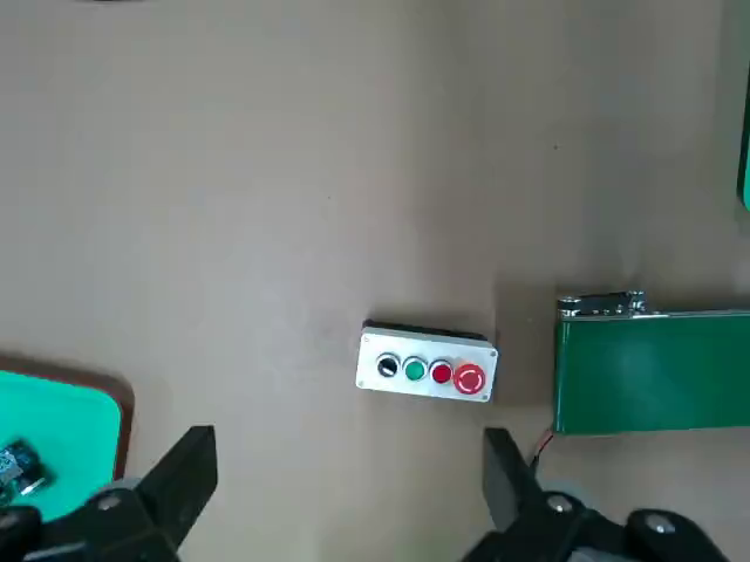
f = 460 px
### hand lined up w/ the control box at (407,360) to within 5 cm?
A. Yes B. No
B.

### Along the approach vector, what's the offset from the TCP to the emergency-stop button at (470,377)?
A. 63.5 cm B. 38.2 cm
B.

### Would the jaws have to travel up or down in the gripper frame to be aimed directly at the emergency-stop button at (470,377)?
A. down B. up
A.

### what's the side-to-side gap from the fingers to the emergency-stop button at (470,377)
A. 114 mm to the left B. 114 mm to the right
B.

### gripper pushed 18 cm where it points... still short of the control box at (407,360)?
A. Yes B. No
A.

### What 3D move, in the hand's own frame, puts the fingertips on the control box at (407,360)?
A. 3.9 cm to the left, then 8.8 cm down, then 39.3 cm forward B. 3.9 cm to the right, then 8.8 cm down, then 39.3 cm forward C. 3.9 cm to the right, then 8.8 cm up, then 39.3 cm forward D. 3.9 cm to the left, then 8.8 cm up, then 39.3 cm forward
B.

